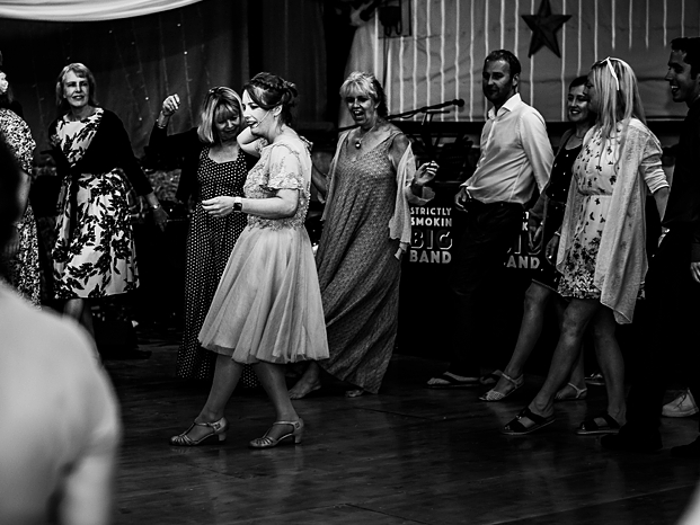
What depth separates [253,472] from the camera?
5.20 m

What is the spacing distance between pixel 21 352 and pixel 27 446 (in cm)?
11

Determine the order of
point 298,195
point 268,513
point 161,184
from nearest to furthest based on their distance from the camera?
point 268,513
point 298,195
point 161,184

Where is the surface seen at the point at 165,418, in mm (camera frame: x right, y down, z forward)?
(-830, 701, 6244)

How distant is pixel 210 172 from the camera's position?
6755 mm

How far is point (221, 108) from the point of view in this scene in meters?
6.67

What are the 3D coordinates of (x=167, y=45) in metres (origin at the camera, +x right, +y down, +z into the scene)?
(-1.52, -1.81, 11.53)

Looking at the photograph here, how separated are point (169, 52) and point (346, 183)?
4.82 m

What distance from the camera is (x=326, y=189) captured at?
758 centimetres

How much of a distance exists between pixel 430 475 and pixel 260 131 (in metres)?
1.54

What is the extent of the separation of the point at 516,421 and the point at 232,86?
647 centimetres

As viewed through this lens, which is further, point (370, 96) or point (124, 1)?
point (124, 1)

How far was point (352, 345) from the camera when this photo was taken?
7.07 m

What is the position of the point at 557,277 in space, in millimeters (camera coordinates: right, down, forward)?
(903, 66, 6155)

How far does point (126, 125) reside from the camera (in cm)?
1129

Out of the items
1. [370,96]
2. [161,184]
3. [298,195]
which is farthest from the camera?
[161,184]

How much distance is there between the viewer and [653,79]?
9.91 m

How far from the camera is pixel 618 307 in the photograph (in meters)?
5.73

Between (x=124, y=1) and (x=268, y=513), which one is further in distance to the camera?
(x=124, y=1)

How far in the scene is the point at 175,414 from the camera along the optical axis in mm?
6355

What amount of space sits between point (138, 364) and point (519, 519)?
375 centimetres

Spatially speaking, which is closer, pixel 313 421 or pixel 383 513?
pixel 383 513

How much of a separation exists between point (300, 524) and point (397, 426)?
5.72ft
